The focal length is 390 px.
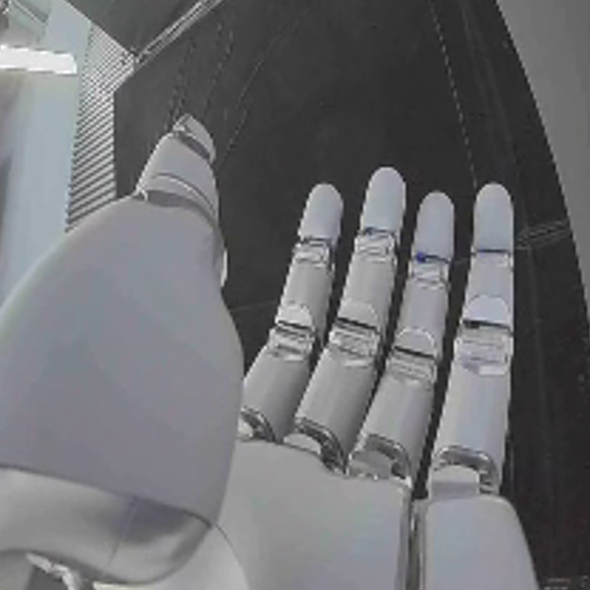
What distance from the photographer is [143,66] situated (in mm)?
1198

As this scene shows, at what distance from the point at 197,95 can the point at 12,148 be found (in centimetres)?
155.8

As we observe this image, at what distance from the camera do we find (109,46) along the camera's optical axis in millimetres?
1372

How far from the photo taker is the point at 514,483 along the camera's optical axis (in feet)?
2.400

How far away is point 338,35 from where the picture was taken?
84.5 cm

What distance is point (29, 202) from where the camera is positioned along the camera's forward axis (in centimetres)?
158.1

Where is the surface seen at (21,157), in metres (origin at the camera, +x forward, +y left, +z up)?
(1.691, 1.489, 0.578)

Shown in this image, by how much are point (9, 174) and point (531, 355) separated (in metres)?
2.391

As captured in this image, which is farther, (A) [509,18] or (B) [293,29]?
(B) [293,29]

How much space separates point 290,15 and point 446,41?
1.352ft

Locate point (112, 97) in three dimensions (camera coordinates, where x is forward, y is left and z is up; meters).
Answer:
(1.281, 0.693, 0.606)

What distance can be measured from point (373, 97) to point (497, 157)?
0.286 metres

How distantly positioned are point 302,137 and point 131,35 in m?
0.881

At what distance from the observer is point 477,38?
0.713 metres

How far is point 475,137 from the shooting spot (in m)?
0.736

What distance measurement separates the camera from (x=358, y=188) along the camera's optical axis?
2.674 feet

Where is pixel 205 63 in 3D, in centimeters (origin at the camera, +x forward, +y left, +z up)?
(104.1, 25.3, 55.3)

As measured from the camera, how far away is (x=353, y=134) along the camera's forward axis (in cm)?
82.8

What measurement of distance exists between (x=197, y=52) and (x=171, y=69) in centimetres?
11.3
